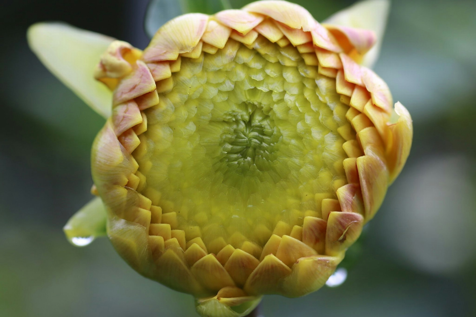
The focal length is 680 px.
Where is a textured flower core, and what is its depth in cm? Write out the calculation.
Position in the image: (243, 143)
Edge pixels: (163, 208), (317, 86)
Apparent size = √((317 - 163)² + (208 - 86)²) = 196 px
Real size ≈ 2.2 cm
Distance = focal length × real size / apparent size = 680 × 2.2 / 196 = 7.6 cm
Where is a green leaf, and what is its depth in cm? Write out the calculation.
Position in the image: (73, 59)
Edge pixels: (42, 22), (111, 106)
Apparent size = √((111 - 42)² + (106 - 22)²) = 109 px
Real size ≈ 1.4 cm
Distance = focal length × real size / apparent size = 680 × 1.4 / 109 = 8.7 cm
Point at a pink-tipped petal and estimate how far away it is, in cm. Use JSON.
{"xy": [399, 141], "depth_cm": 7.5}
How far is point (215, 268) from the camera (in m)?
0.073
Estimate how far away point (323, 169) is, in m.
0.076
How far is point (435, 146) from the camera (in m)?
0.111
